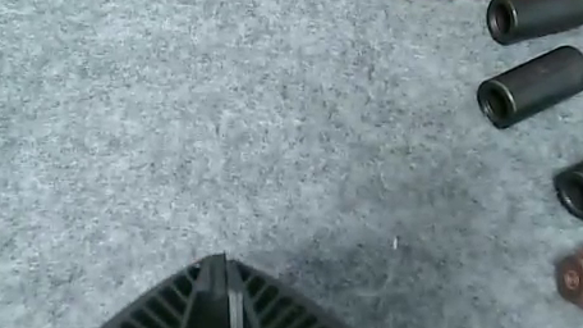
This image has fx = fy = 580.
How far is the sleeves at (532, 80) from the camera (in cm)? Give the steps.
Physical size ≈ 1.7 cm
Opposite edges: (524, 63), (545, 109)
Size in the image = √((545 - 524)² + (109 - 63)²) = 51 px
Distance = focal length × physical size / size in the image = 580 × 1.7 / 51 = 19.3 cm
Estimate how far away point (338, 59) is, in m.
0.217
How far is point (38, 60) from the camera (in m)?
0.215
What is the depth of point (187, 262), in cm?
18.1
